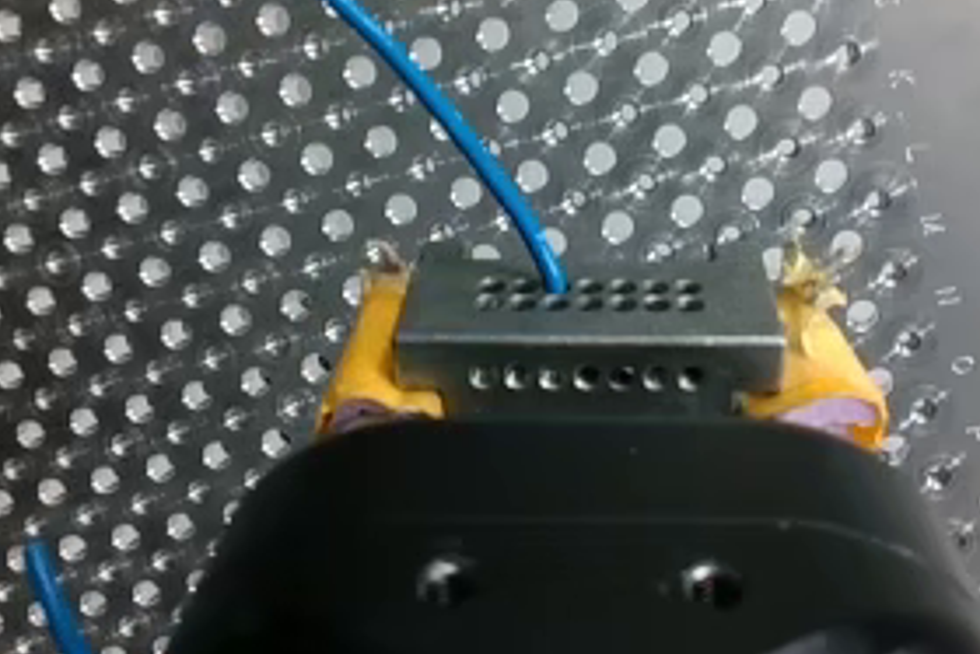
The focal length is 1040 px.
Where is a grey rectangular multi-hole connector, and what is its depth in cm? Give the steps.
Position in the image: (656, 340)
Opposite edges: (397, 335), (782, 335)
Size in the image = 782 - 397 = 385 px
Physical size ≈ 4.3 cm
Distance from the camera = focal length * physical size / size in the image = 1040 * 4.3 / 385 = 11.6 cm
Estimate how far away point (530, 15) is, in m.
0.288
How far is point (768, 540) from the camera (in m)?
0.078
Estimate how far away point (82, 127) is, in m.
0.314
